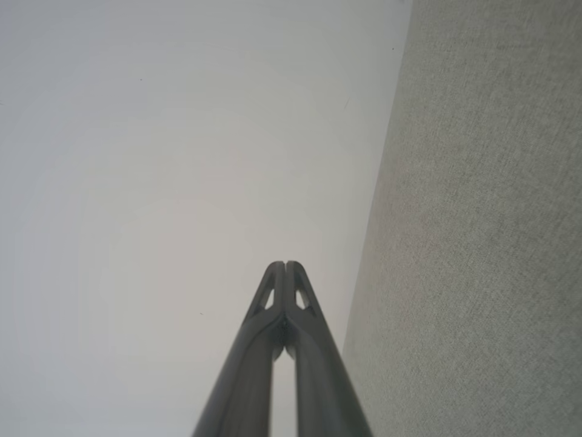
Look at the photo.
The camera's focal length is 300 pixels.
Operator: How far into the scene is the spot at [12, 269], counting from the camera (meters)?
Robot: Estimated at 0.629 meters.
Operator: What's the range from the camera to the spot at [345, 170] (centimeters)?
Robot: Approximately 59.4 centimeters.
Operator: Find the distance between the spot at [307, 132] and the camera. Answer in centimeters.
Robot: Looks like 55.5 centimeters.
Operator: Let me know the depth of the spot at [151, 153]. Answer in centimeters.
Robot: 54.1 centimeters, roughly.
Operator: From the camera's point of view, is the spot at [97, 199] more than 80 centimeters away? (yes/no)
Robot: No
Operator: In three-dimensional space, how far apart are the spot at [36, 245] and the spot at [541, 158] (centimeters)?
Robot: About 80.9 centimeters.
